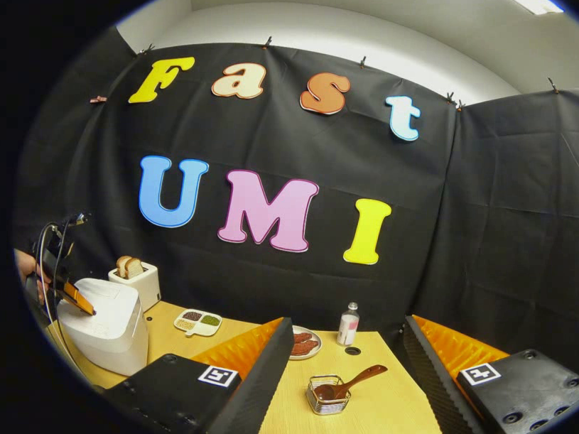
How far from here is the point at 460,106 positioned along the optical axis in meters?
0.94

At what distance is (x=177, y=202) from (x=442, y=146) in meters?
1.29

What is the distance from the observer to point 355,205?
2.878ft

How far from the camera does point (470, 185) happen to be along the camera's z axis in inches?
31.11

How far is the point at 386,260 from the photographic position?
890mm

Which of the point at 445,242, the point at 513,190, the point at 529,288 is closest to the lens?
the point at 529,288

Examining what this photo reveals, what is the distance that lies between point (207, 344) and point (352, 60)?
4.938 feet

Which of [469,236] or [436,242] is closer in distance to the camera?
[469,236]

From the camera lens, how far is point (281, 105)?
2.758ft

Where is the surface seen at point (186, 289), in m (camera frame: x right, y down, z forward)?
(-0.465, 0.339, 0.865)

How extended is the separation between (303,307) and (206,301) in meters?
0.42

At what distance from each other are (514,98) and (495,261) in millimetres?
1000

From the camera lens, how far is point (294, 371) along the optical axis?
50.1 centimetres

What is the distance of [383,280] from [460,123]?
1.08 meters

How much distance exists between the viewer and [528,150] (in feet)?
1.67

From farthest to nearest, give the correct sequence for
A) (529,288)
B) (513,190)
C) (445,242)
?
1. (445,242)
2. (513,190)
3. (529,288)

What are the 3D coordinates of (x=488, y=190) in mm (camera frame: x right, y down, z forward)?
(846, -142, 694)

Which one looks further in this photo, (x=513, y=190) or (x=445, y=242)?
(x=445, y=242)

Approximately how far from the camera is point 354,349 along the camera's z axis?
61.4 cm

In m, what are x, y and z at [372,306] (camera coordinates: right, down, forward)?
(0.350, 0.460, 0.890)

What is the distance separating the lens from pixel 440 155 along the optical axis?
3.010 feet

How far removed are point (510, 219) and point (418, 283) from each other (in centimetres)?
55.0

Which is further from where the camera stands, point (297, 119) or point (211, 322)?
point (297, 119)
